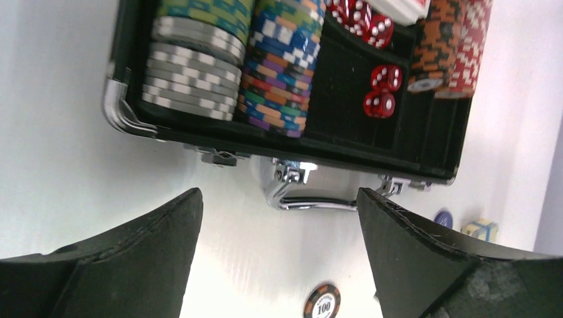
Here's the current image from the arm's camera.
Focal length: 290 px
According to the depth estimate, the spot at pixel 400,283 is 9.6 cm from the camera.
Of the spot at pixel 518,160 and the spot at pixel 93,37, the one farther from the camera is the spot at pixel 518,160.
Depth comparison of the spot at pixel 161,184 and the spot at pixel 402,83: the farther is the spot at pixel 402,83.
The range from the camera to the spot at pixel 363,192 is 13.9 cm.
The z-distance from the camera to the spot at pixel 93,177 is 13.5 cm.
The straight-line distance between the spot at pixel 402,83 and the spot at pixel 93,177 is 21.8 cm.
